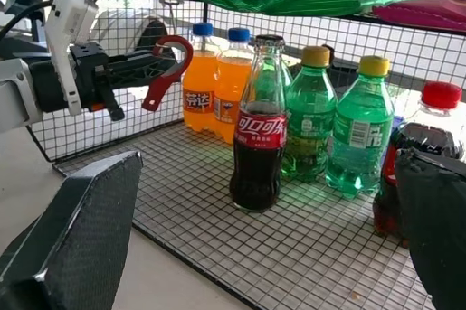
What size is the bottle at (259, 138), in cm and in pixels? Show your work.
True size ~ 17.7 cm
Opposite edges: (251, 210), (271, 35)
Size in pixels = sqrt((271 - 251)**2 + (210 - 35)**2) = 176 px
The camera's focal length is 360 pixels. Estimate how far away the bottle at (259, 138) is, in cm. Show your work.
Depth = focal length * true size / size in pixels = 360 * 17.7 / 176 = 36.2 cm
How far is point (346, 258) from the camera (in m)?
0.320
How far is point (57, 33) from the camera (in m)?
0.296
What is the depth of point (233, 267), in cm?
30.4
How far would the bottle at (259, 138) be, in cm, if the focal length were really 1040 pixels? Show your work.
Depth = focal length * true size / size in pixels = 1040 * 17.7 / 176 = 104.6 cm
